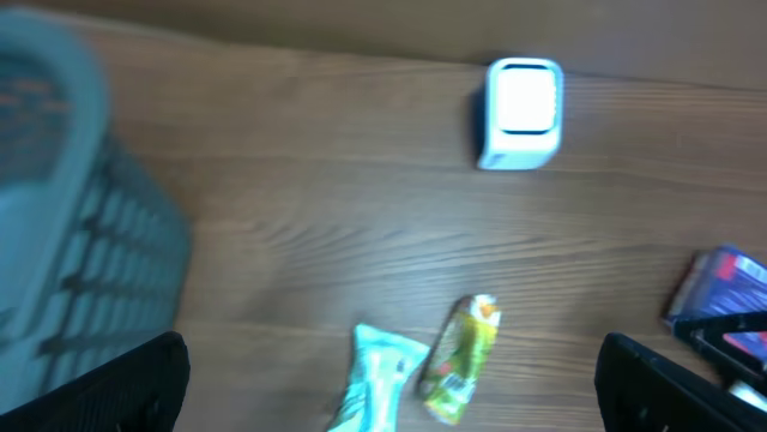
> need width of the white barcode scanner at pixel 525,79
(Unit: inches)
It's about 3.8 in across.
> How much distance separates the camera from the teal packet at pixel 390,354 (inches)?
17.0 in or so.
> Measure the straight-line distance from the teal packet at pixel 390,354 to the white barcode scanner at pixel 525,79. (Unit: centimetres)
36.3 cm or so.
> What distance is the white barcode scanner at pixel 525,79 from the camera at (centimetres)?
47.4 cm.
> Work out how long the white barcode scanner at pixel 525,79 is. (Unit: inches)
Around 5.4 in, longest side.
